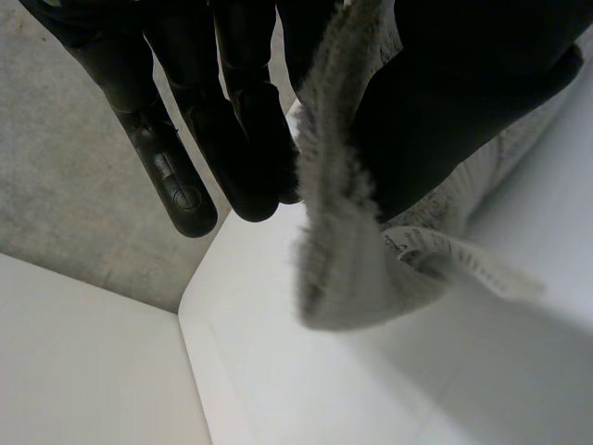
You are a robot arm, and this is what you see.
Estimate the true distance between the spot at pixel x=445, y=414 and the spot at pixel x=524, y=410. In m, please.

0.045 m

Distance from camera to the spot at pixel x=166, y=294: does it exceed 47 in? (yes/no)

no

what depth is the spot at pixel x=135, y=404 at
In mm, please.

416 mm

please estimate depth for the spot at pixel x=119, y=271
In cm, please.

65.2 cm

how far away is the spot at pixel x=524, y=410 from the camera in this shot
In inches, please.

7.6 in

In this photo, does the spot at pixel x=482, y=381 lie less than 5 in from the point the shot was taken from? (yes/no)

no

